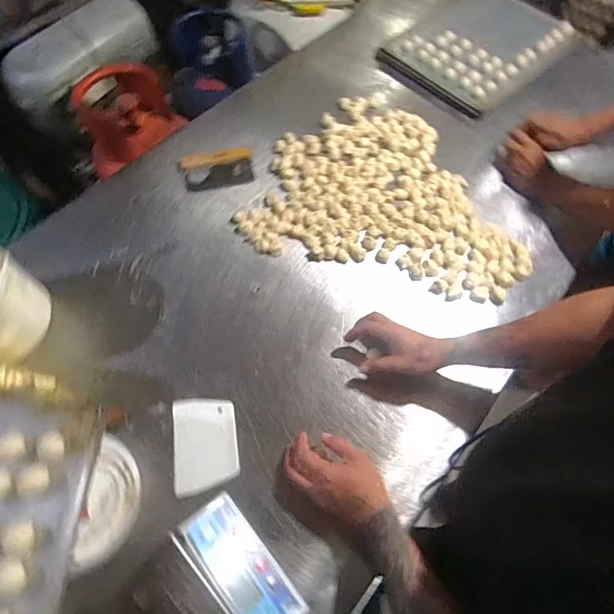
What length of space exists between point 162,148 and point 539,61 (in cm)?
90.4

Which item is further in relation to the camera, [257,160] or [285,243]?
[257,160]

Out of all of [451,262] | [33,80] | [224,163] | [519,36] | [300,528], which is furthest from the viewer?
[519,36]

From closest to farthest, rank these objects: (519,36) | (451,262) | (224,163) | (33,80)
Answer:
1. (451,262)
2. (224,163)
3. (33,80)
4. (519,36)

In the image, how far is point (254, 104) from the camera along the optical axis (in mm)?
914

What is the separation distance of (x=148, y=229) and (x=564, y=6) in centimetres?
219.0

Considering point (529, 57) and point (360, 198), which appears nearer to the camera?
point (360, 198)

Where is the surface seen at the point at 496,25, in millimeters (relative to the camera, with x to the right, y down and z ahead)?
(533, -793, 1115)

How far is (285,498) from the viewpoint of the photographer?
0.602 m

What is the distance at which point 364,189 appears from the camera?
2.690ft

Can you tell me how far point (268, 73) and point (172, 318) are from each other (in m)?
0.639

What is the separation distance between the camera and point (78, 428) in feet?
1.494

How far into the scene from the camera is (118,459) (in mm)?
569

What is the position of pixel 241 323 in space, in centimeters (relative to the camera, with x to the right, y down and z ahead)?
(-11.4, 2.8, 71.1)

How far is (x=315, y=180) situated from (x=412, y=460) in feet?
1.829

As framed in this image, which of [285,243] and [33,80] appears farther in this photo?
[33,80]

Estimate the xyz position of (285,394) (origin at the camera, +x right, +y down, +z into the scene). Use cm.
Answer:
(-3.5, 14.0, 66.3)

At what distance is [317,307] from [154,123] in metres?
0.728

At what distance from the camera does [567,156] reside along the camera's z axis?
895 mm

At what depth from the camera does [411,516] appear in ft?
1.923

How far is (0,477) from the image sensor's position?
423 mm

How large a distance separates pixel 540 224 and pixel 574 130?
23.4 centimetres

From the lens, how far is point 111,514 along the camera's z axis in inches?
21.56
